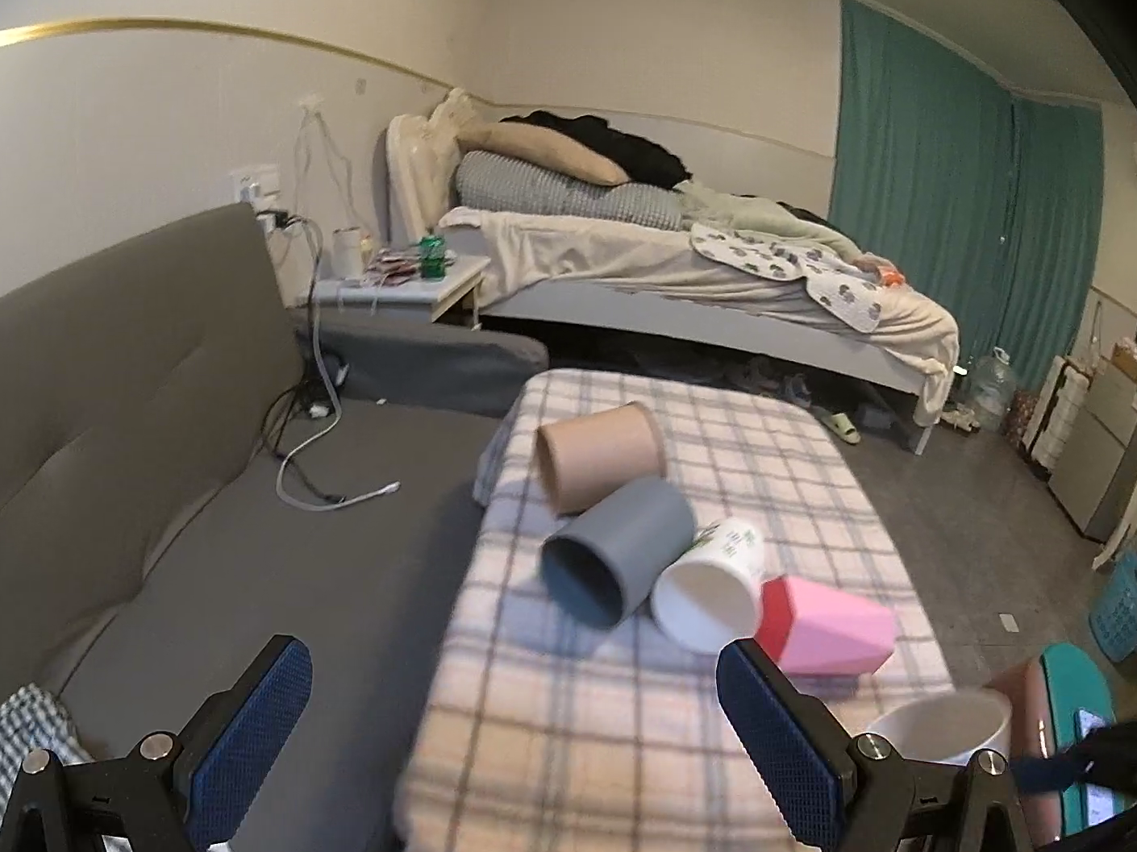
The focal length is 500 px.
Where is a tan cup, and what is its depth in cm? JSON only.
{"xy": [600, 454], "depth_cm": 37.1}
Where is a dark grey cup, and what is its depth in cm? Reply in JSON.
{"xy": [616, 562], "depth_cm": 28.4}
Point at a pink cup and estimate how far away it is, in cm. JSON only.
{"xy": [830, 628], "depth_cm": 25.0}
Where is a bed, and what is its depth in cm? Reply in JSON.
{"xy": [691, 287], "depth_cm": 142.4}
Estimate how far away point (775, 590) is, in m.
0.281
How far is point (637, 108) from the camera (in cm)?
216.0
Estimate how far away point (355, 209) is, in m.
1.261
